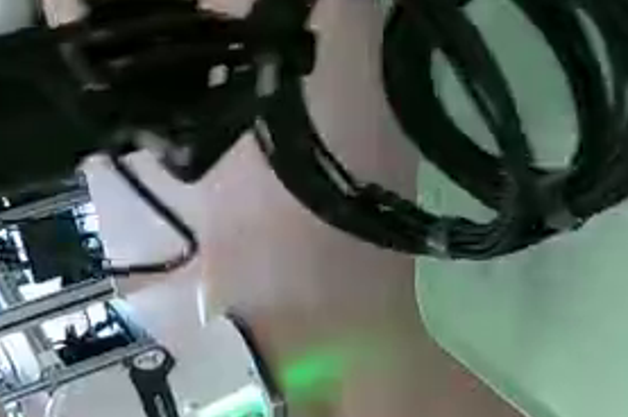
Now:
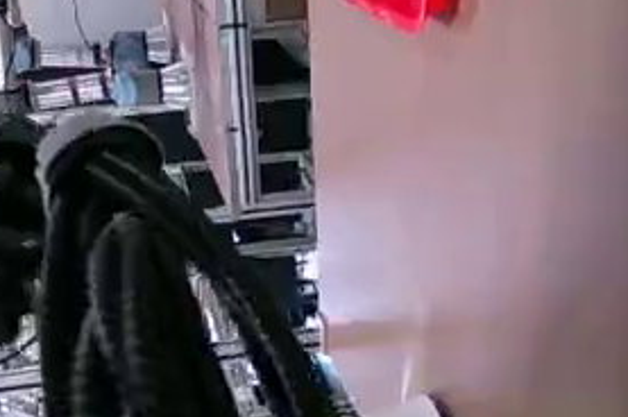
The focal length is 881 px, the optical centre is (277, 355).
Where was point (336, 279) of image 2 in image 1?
[117, 227]
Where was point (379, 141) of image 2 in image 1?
hidden
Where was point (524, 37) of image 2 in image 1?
out of view
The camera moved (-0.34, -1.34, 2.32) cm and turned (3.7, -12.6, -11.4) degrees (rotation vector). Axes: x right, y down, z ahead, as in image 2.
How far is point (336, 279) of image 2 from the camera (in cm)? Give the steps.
Same point in image 1: (117, 227)
Lens distortion: small
Without the rotation = (117, 227) rotated by (-3.7, 12.6, 11.4) degrees = (334, 276)
Shift in y = 276 − 279 = -3 px, too small to triangulate
Estimated depth ≈ 151.7 cm
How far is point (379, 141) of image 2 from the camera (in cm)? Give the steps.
Same point in image 1: hidden, so can't triangulate
Estimated depth ≈ 113.9 cm
